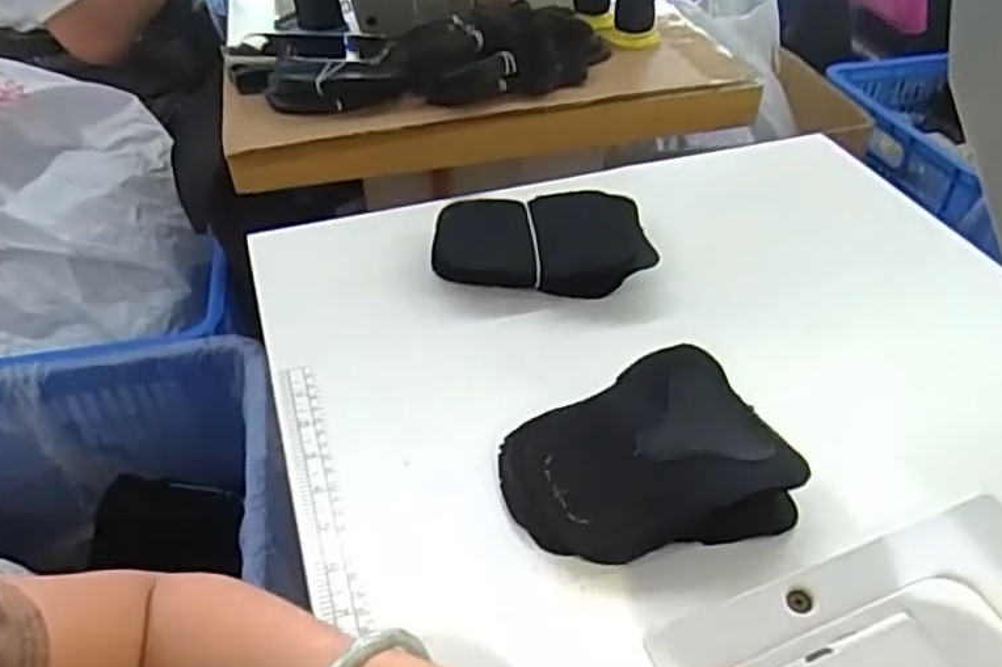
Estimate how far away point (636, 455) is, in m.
0.400
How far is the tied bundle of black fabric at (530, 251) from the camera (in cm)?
57.1
